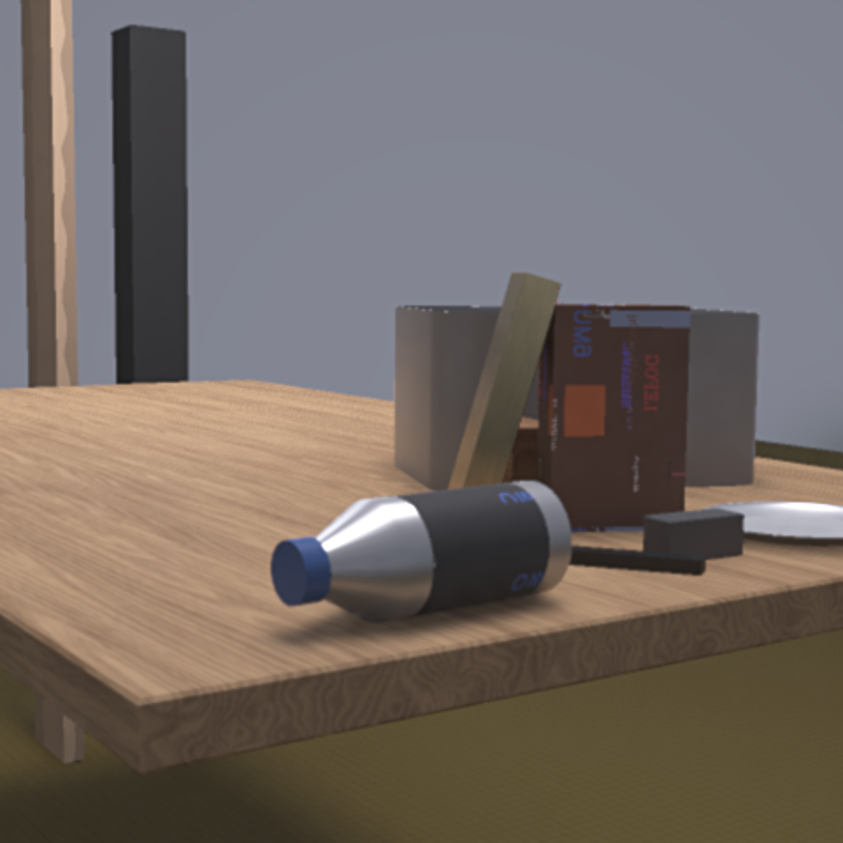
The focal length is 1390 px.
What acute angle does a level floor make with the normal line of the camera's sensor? 6 deg
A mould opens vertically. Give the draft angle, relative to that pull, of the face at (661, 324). 0 deg
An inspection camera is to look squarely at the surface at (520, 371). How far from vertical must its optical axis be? 90 deg
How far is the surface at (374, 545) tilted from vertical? 28 deg
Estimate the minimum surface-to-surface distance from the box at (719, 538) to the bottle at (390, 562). 107 millimeters
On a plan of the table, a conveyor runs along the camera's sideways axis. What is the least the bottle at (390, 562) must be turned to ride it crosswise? 52 deg
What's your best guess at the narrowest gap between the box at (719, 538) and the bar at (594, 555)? 7 millimeters
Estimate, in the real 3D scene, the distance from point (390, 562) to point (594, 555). 187 millimeters
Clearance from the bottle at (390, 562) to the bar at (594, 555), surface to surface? 60 millimeters
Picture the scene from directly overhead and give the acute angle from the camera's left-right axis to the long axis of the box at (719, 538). 30 deg
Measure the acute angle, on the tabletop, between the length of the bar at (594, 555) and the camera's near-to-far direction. 69 deg
